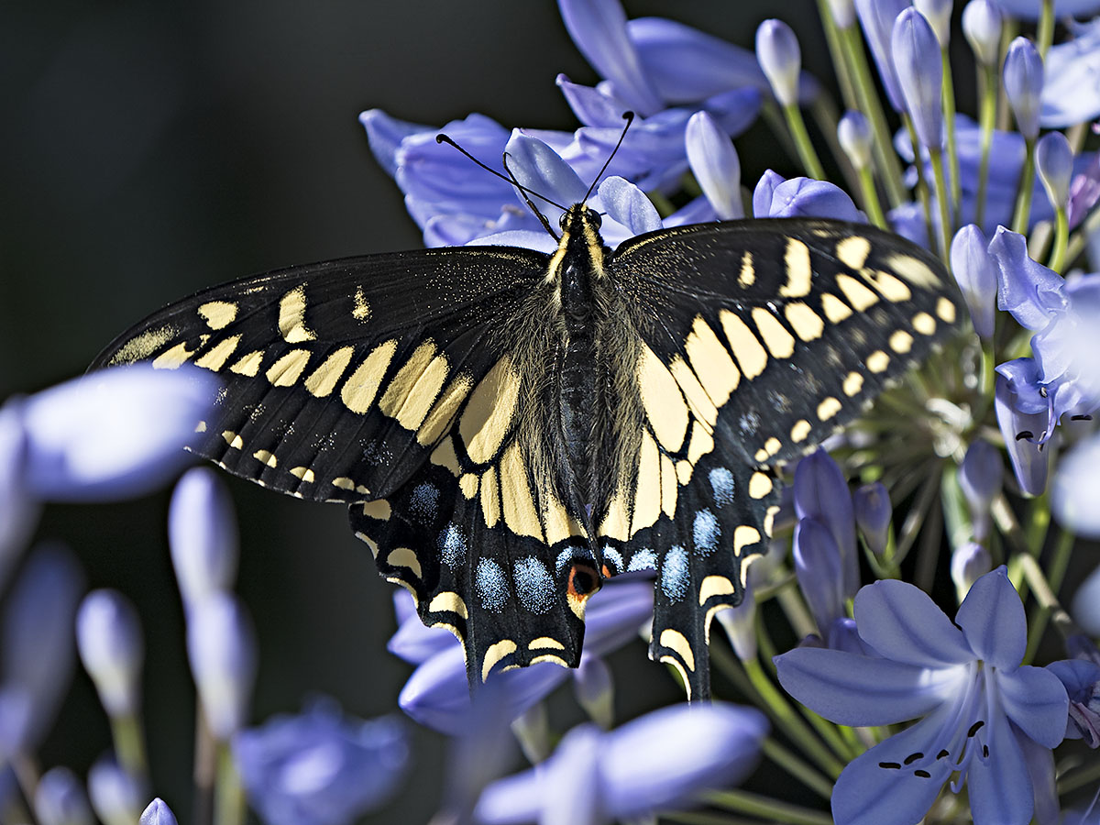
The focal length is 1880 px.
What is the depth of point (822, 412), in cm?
15.1
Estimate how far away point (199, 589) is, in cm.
16.0
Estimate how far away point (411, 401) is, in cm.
16.8
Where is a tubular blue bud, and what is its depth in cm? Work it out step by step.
Location: (222, 660)
Edge pixels: (216, 593), (227, 738)
Span in the image = √((227 - 216)² + (738 - 593)²) = 145 px
Physical span ≈ 1.2 cm
Depth = focal length · physical span / span in the image = 1880 · 1.2 / 145 = 15.6 cm
